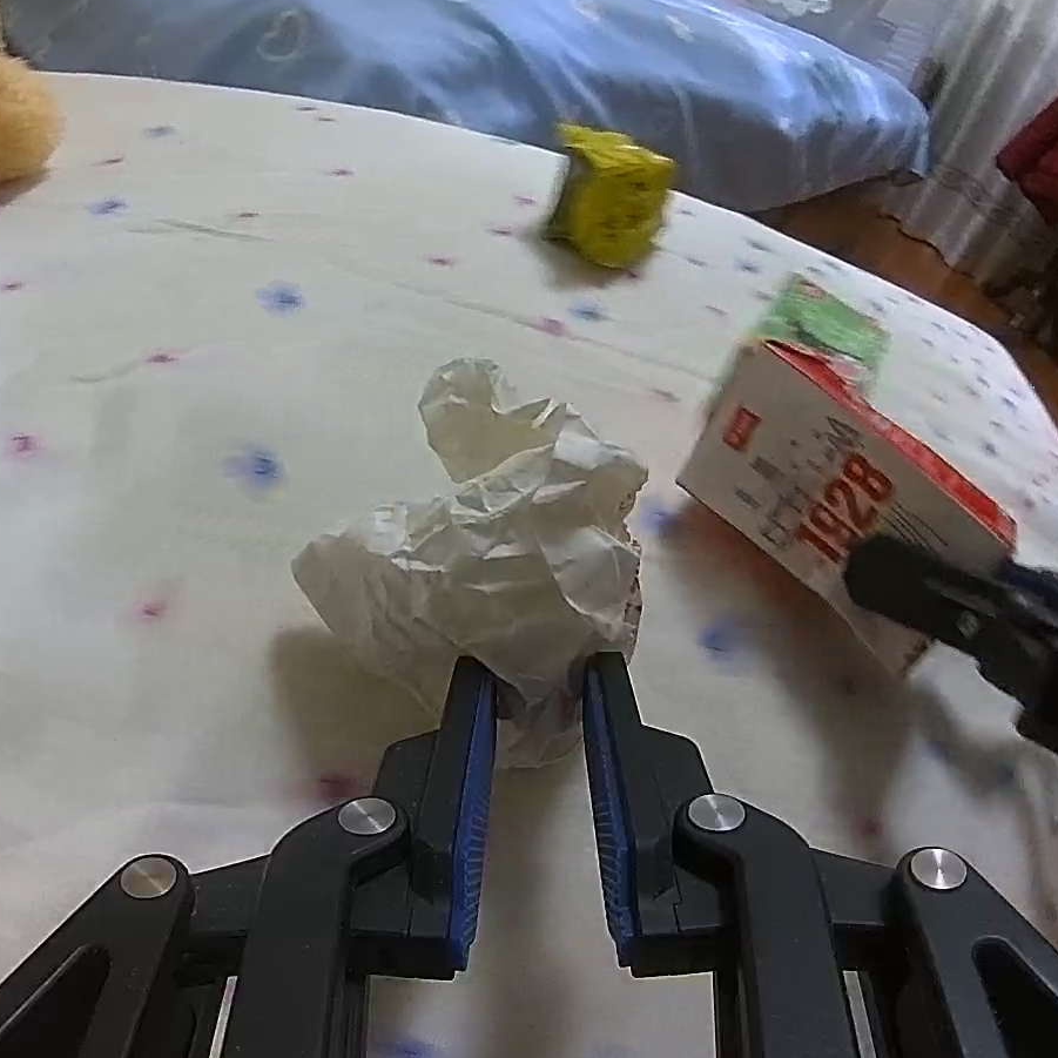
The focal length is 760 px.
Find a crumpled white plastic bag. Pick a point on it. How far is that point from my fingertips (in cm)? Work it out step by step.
Where the fingertips would meet: pixel (538, 707), depth ≈ 13.1 cm
Crumpled white plastic bag: pixel (493, 559), depth ≈ 12.2 cm
Ahead = object depth − fingertip depth = 12.2 − 13.1 = -0.9 cm
Right of the fingertips ≈ -0.7 cm
Down from the fingertips ≈ -2.7 cm
Straight-line distance = √(ahead² + right² + down²) = √((-0.9)² + (-0.7)² + (-2.7)²) = 2.9 cm
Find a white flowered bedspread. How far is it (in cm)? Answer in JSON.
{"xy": [0, 629], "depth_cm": 14.1}
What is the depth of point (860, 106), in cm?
112.2
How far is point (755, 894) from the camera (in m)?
0.067
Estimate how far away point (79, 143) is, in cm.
29.1
